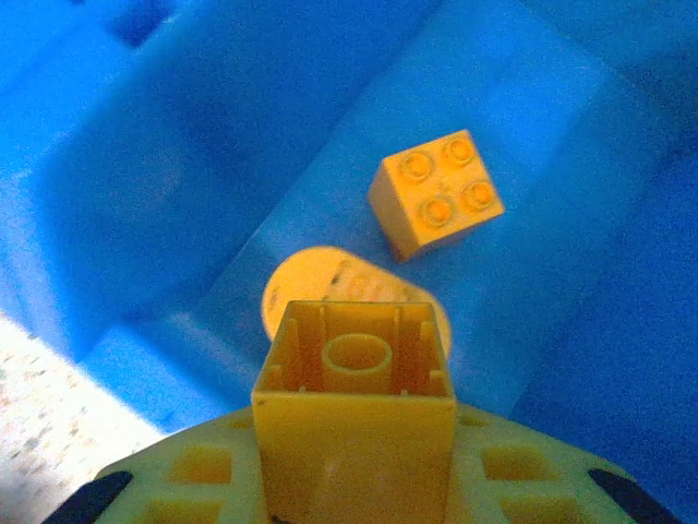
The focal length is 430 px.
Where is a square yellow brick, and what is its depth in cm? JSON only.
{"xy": [436, 191], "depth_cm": 13.9}
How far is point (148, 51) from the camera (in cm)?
6.5
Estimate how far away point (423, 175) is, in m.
0.136
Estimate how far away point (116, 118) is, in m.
0.068
